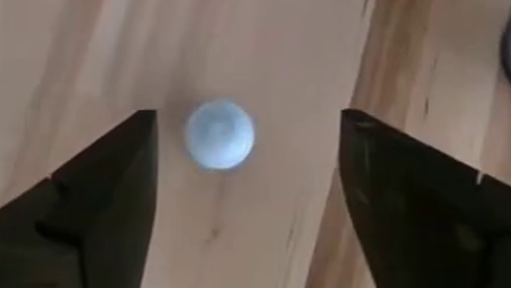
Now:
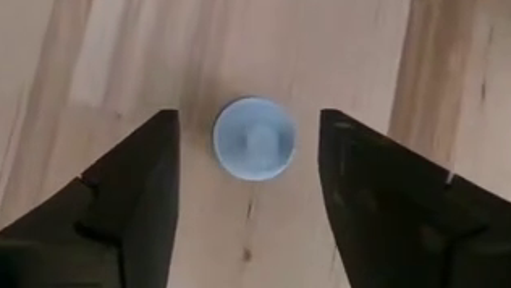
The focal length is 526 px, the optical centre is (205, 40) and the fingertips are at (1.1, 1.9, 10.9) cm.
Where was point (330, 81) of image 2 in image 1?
[295, 92]
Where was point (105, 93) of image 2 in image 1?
[106, 87]
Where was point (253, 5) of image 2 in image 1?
[235, 23]
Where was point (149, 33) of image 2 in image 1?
[146, 40]
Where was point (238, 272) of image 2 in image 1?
[205, 249]
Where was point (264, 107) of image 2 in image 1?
[233, 109]
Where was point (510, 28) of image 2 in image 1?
[451, 57]
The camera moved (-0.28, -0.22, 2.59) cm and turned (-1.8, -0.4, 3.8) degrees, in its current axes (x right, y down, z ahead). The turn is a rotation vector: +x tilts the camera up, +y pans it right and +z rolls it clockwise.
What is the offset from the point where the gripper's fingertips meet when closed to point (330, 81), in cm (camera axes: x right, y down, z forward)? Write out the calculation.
In image 1: (295, 92)
Lens distortion: small
Without the rotation = (295, 92) rotated by (1.8, 0.4, -3.8) degrees = (301, 69)
Disparity in x = 301 − 330 = -29 px
Pixels from centre = 301 − 205 = 96 px
Depth = (focal length × move right − pixels from centre × move ahead) ÷ disparity = (526 × (-0.28) − 96 × 2.59) ÷ (-29) = (-147.28 − 248.64) ÷ (-29) = -395.92 ÷ (-29) = 13.7 cm
Right of the camera = (x − centre x) × depth ÷ focal length = (330 − 205) × 13.7 ÷ 526 = 3.3 cm
Down from the camera = (y − centre y) × depth ÷ focal length = (81 − 40) × 13.7 ÷ 526 = 1.1 cm
From the fingertips = (right, down, depth) − fingertips = (3.3, 1.1, 13.7) − (1.1, 1.9, 10.9) = (2.2, -0.8, 2.8) cm
Would closing now pinch that exact spot? no
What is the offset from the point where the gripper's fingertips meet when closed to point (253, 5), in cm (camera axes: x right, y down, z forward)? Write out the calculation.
In image 1: (235, 23)
Lens distortion: small
Without the rotation = (235, 23) rotated by (1.8, 0.4, -3.8) degrees = (237, 4)
Disparity in x = 237 − 253 = -16 px
Pixels from centre = 237 − 205 = 32 px
Depth = (focal length × move right − pixels from centre × move ahead) ÷ disparity = (526 × (-0.28) − 32 × 2.59) ÷ (-16) = (-147.28 − 82.88) ÷ (-16) = -230.16 ÷ (-16) = 14.4 cm
Right of the camera = (x − centre x) × depth ÷ focal length = (253 − 205) × 14.4 ÷ 526 = 1.3 cm
Down from the camera = (y − centre y) × depth ÷ focal length = (5 − 40) × 14.4 ÷ 526 = -1.0 cm
From the fingertips = (right, down, depth) − fingertips = (1.3, -1.0, 14.4) − (1.1, 1.9, 10.9) = (0.2, -2.9, 3.5) cm
Would closing now pinch that exact spot? no
